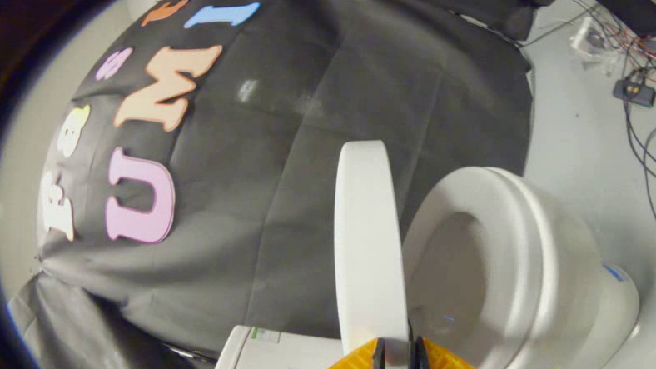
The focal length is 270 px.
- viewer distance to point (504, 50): 71.6 cm
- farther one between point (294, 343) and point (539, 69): Point (539, 69)
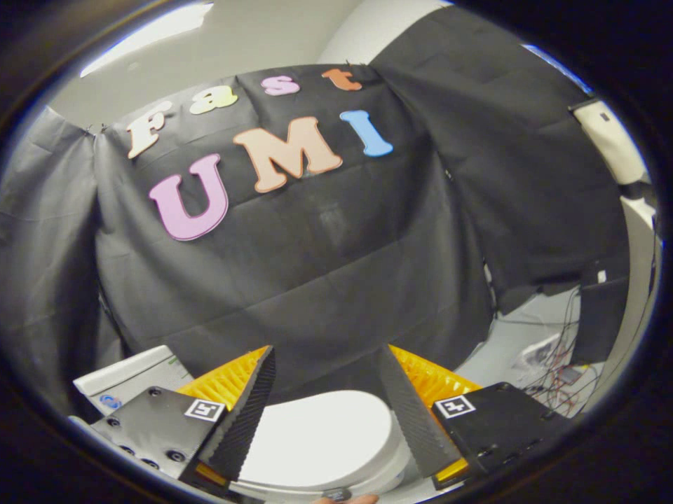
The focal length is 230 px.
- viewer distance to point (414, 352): 70.9 cm
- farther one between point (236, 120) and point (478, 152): Point (478, 152)
